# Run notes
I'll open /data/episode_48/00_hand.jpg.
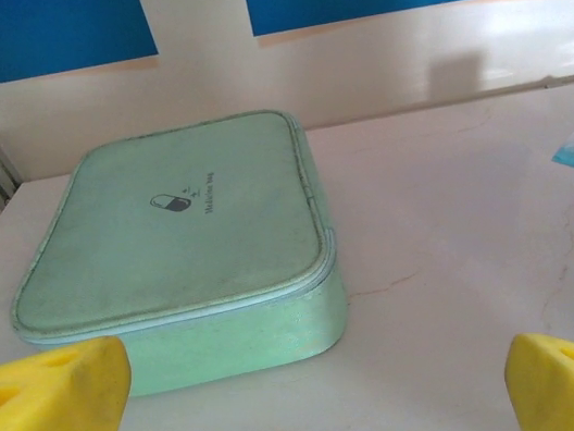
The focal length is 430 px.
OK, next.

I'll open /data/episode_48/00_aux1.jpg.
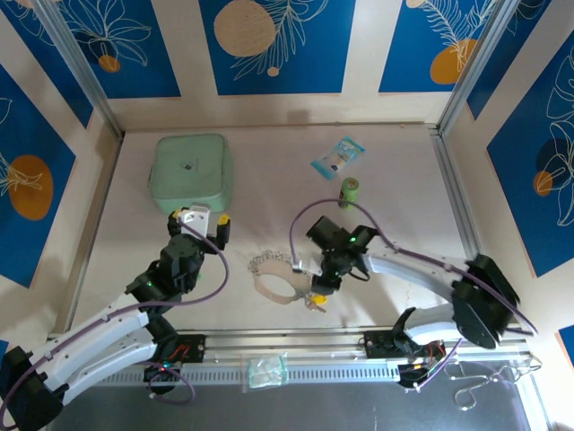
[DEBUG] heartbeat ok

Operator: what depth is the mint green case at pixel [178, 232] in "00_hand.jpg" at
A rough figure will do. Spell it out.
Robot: three hundred thirty-five millimetres
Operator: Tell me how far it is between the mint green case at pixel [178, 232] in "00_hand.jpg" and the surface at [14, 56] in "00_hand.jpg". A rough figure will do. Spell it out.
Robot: three hundred ninety millimetres
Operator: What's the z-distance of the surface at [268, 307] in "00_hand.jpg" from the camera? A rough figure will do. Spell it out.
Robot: two hundred seventy-eight millimetres
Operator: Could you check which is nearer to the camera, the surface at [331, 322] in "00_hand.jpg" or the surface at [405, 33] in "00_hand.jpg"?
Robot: the surface at [331, 322] in "00_hand.jpg"
